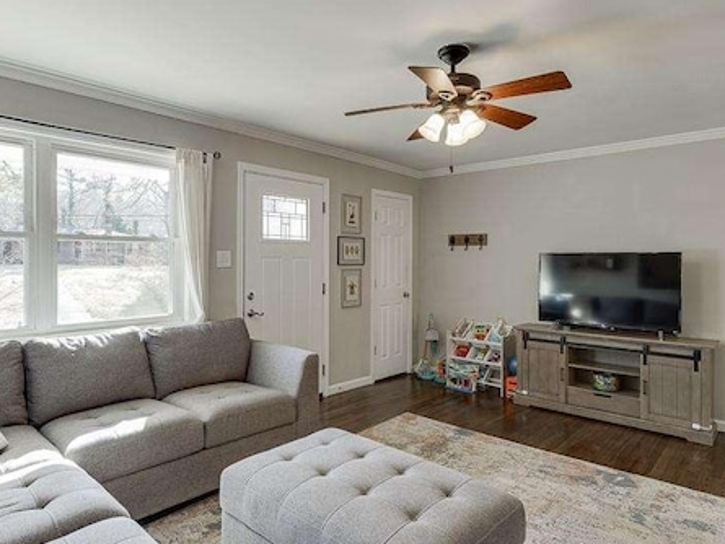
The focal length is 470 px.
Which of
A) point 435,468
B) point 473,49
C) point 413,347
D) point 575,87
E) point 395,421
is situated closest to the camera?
point 435,468

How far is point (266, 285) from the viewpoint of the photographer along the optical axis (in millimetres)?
4054

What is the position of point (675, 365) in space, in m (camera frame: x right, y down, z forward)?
(2.38, 0.71, 3.72)

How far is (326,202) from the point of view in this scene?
4544 millimetres

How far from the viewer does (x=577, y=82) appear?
287 centimetres

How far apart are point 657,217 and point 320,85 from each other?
317cm

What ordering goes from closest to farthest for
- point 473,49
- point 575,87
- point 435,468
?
point 435,468
point 473,49
point 575,87

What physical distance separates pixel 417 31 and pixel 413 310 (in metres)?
3.86

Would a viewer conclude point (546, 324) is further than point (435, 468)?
Yes

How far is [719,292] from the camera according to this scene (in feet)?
12.9

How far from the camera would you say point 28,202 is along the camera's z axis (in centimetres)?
275

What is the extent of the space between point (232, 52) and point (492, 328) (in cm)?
364

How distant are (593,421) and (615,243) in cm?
159

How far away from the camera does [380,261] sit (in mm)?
5213

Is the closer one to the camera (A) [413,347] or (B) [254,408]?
(B) [254,408]

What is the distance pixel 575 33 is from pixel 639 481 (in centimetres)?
258

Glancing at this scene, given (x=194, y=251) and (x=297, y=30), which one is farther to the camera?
(x=194, y=251)

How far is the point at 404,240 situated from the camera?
5553mm

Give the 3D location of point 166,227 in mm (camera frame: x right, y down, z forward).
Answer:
(-1460, -336, 3461)

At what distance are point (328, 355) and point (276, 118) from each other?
2282 mm

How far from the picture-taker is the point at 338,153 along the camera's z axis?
4.61 meters

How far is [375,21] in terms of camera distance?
213cm

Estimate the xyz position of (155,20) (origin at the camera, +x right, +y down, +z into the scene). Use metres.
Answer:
(-0.95, -1.16, 2.11)
